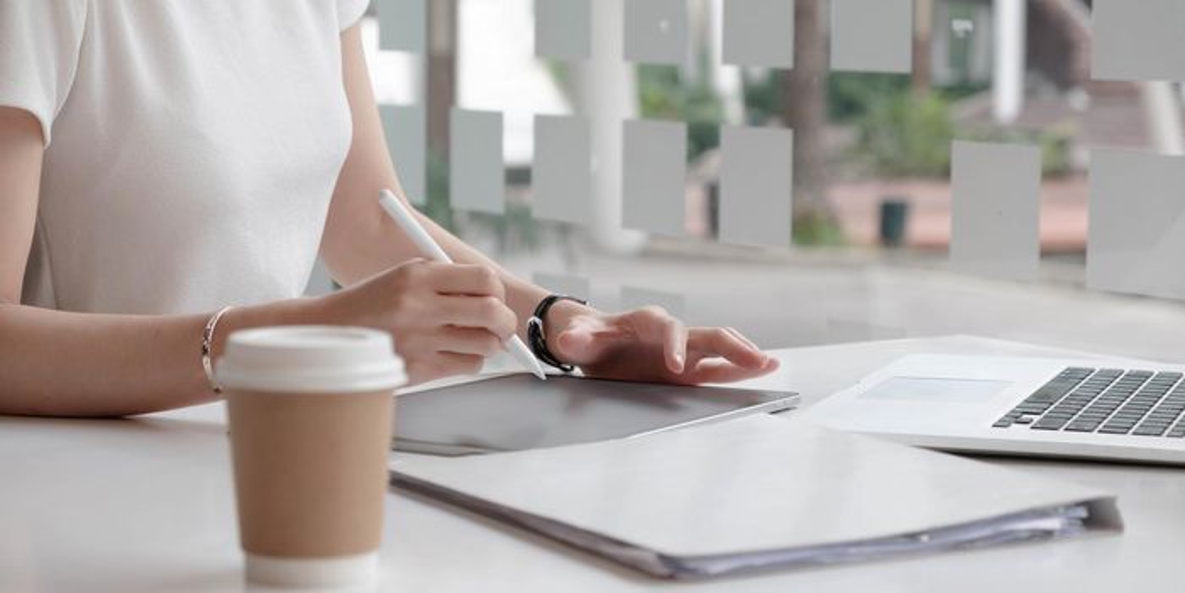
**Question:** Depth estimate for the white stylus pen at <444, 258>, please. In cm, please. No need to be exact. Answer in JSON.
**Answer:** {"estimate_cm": 174}

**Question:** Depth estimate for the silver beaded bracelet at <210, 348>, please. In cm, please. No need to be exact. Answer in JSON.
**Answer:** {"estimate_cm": 172}

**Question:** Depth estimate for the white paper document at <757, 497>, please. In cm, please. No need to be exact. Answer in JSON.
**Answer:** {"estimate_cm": 142}

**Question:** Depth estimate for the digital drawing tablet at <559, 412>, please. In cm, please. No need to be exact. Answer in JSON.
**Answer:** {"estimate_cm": 166}

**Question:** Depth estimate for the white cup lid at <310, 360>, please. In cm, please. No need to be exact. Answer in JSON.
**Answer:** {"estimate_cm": 126}

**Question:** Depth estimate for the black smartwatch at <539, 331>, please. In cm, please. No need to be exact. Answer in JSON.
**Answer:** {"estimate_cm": 194}

